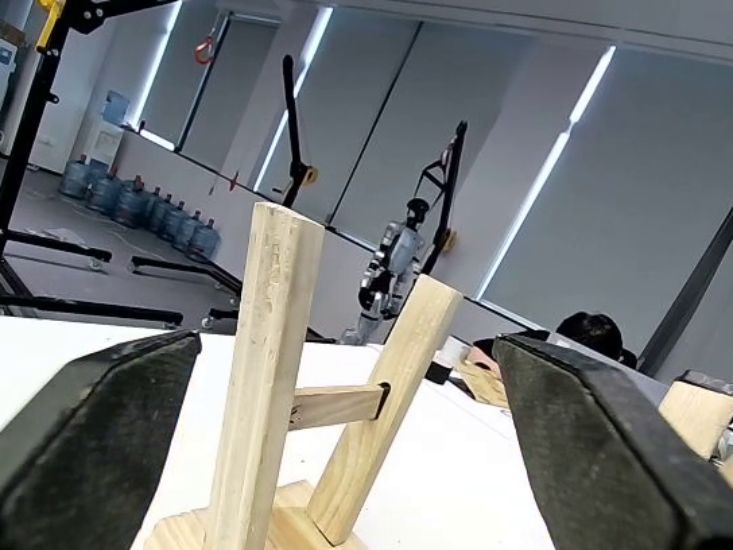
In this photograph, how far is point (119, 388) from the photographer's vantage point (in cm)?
6.6

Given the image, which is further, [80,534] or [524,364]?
[524,364]

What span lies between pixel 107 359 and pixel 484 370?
1.109 metres

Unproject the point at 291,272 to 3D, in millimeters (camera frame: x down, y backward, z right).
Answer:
(-1, -167, -31)

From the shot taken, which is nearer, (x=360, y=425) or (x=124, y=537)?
(x=124, y=537)

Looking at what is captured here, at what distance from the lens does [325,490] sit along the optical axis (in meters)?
0.310

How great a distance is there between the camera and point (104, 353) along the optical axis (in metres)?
0.072

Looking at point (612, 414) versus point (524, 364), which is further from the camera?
point (524, 364)

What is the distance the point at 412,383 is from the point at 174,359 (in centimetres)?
21.7

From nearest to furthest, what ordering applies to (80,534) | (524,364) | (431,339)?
(80,534)
(524,364)
(431,339)

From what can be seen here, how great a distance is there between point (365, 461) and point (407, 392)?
6.3 cm

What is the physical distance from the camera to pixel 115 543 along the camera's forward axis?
6.4 cm

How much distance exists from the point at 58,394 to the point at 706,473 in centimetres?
9.1

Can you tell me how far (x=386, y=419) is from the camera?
28.6 cm

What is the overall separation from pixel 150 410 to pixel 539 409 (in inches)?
2.94

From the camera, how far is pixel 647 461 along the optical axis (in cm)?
5.3

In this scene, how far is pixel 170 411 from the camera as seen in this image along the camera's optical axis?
85mm

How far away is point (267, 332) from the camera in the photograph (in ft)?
0.580

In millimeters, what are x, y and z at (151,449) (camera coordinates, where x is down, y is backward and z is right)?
(34, -76, -42)

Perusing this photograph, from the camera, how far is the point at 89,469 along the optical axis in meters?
0.058

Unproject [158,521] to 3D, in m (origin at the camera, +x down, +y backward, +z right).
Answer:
(0.166, -0.261, -0.140)

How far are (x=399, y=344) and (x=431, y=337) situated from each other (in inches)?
0.96

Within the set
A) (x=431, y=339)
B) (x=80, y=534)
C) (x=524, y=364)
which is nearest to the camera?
(x=80, y=534)
